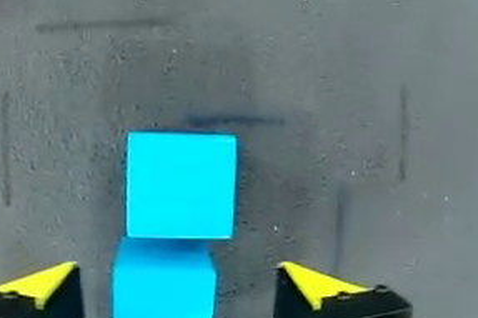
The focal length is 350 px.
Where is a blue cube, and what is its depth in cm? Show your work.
Pixel: (182, 172)
Edge pixels: (127, 185), (235, 185)
Size in the image = 235 - 127 = 108 px
Real size: about 3.0 cm
Distance from the camera = focal length * real size / size in the image = 350 * 3.0 / 108 = 9.7 cm
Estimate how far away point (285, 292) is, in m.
0.10
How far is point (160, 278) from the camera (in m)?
0.10
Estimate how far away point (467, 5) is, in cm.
13.6
